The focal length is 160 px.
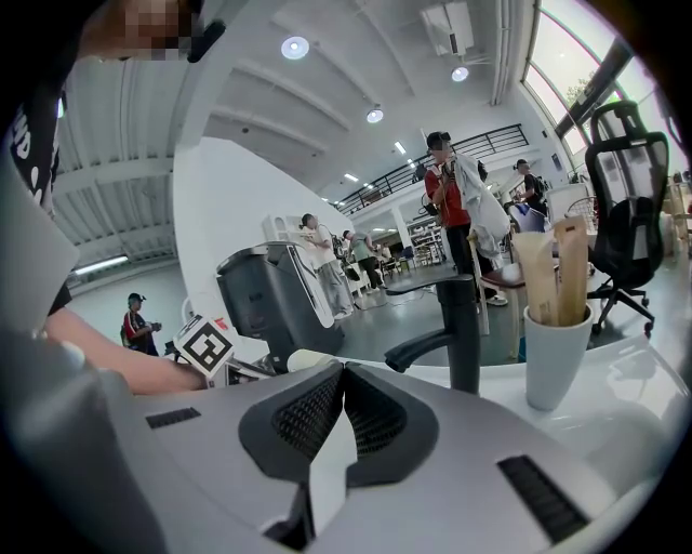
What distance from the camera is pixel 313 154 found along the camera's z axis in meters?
5.206

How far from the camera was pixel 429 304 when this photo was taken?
1790mm

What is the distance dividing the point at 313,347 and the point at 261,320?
41.6cm

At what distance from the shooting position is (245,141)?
3706mm

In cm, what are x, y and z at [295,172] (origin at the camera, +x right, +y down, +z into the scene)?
(-209.7, -440.5, 578.6)

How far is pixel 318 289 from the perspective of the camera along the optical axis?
1.404 m

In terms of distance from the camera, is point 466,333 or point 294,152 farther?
point 294,152

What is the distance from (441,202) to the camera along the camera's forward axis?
1.167m

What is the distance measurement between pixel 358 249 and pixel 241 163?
8.863 feet

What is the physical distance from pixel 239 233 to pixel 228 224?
187 millimetres

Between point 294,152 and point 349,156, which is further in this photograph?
point 349,156

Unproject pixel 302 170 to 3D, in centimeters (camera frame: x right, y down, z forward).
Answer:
(-182.3, -447.0, 576.6)

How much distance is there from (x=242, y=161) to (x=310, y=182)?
4.978 m

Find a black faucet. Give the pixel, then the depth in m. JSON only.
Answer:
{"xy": [460, 320], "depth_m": 0.143}

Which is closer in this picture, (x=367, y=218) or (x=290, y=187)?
(x=290, y=187)

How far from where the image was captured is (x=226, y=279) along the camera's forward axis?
1.070m

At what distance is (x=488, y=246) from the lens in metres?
0.791

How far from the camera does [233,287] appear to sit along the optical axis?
1051 millimetres
